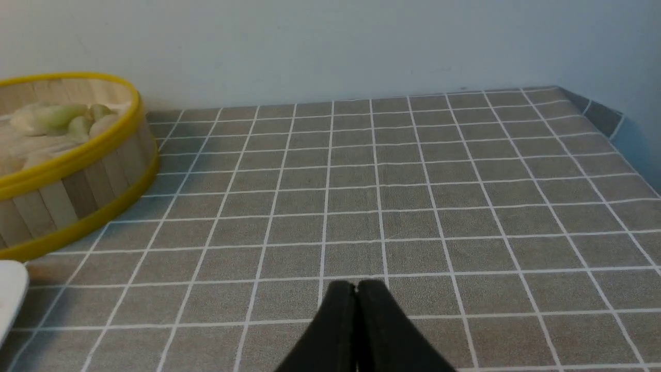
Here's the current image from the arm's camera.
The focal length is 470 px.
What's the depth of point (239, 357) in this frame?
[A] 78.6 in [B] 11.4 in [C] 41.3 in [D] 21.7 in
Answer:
B
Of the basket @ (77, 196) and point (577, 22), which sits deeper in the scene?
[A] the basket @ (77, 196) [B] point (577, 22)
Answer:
B
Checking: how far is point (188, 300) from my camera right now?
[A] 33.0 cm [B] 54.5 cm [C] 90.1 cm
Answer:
A
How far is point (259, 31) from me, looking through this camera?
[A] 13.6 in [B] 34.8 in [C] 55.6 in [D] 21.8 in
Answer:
D
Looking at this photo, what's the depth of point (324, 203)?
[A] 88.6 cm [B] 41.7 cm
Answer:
B
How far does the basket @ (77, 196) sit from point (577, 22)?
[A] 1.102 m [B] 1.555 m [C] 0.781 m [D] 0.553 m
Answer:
D
